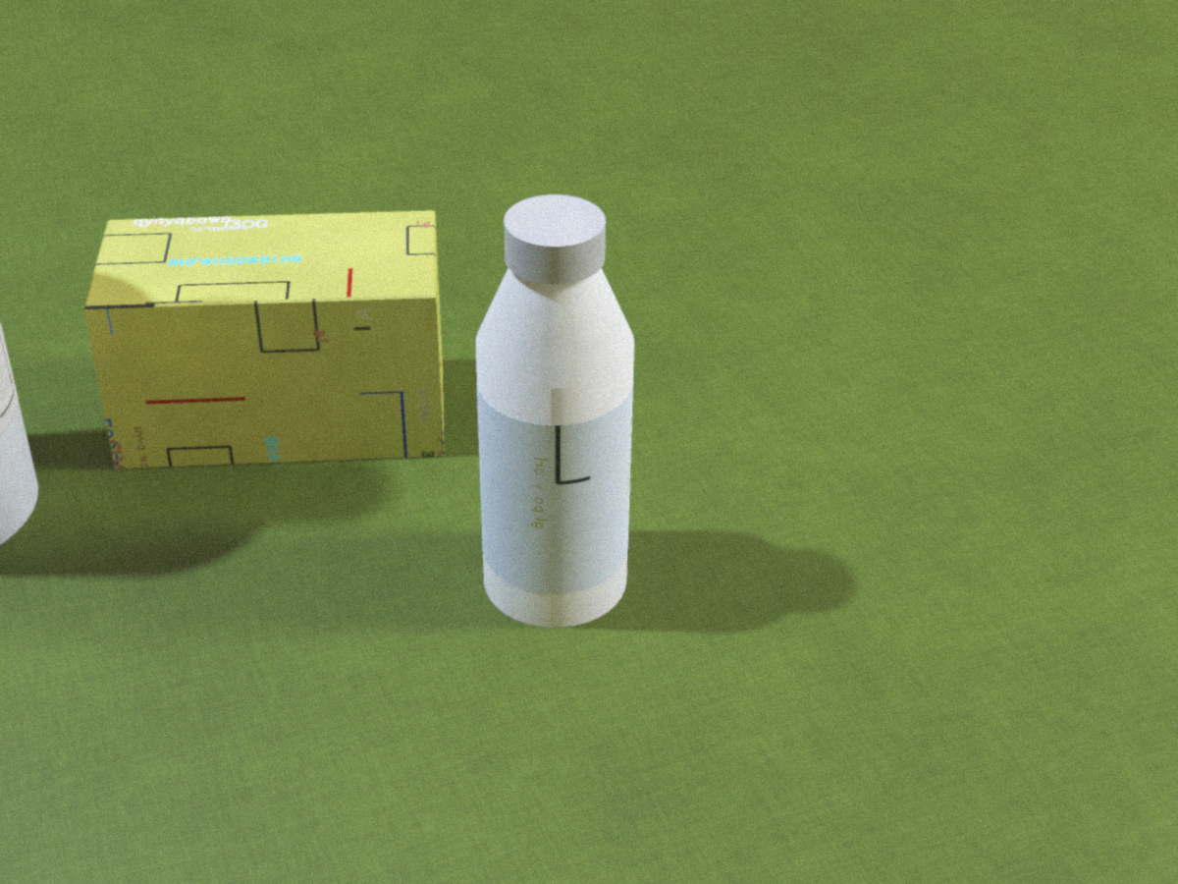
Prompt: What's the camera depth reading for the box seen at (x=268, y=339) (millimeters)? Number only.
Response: 619

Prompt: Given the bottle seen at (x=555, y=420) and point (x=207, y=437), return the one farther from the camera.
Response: point (x=207, y=437)

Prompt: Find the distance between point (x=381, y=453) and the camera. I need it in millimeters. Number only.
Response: 653

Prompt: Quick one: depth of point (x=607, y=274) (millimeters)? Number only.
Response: 760

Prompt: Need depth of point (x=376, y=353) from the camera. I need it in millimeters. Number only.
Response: 626

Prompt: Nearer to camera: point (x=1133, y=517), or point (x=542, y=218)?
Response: point (x=542, y=218)

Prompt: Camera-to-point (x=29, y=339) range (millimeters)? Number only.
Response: 716

